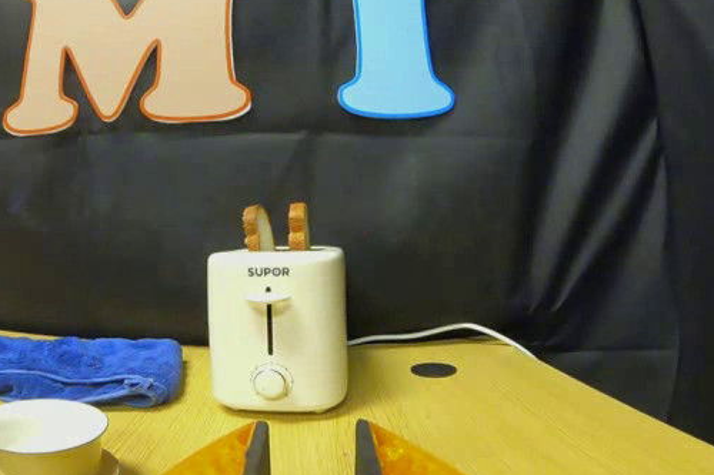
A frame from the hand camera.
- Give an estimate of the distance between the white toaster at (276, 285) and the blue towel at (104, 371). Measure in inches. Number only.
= 9
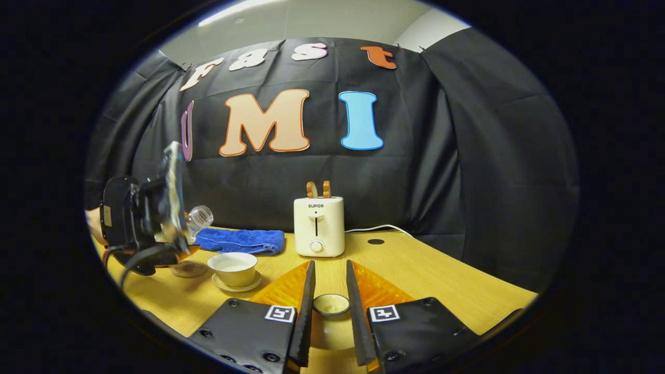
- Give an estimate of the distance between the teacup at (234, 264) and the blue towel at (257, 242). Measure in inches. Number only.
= 8
